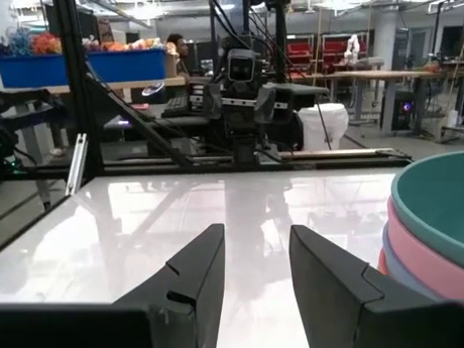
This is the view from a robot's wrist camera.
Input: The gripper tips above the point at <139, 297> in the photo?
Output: yes
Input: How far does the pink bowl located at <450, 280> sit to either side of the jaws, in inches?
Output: 3.8 in to the right
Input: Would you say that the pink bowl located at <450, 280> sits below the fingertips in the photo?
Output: yes
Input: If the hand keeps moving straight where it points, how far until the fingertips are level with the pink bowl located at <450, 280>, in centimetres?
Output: 3.0 cm
